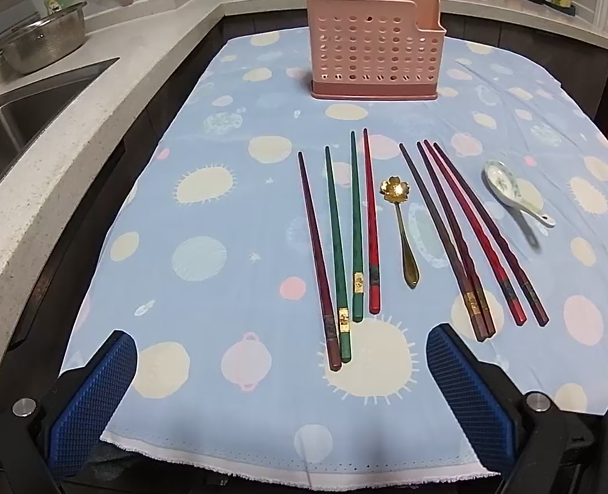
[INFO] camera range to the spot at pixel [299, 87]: 479 mm.
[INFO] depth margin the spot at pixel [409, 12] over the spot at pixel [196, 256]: 60 mm.
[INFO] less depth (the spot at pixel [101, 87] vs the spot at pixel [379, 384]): The spot at pixel [379, 384].
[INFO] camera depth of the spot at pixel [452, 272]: 270 mm.
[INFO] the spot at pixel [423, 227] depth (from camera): 302 mm.
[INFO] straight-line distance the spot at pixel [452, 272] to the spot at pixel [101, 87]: 512 mm.
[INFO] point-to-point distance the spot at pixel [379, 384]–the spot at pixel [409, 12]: 408 mm.
